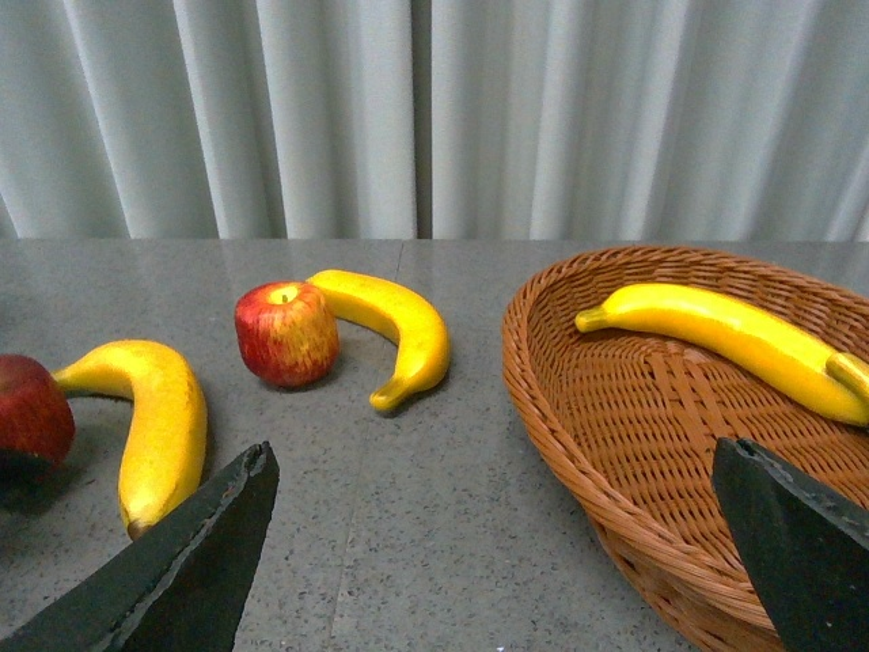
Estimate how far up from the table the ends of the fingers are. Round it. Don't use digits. Sixteen centimetres.
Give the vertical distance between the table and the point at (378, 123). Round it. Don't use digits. Thirteen centimetres.
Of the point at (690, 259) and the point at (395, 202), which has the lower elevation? The point at (395, 202).
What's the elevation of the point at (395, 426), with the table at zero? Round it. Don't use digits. Zero centimetres.
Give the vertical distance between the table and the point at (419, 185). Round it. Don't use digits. Six centimetres.
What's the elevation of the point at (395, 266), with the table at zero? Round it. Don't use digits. Zero centimetres.
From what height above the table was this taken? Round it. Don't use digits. Twenty-three centimetres.
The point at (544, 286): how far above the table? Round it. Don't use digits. Seven centimetres.
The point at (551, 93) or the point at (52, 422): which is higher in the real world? The point at (551, 93).
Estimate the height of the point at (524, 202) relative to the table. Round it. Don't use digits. Four centimetres.
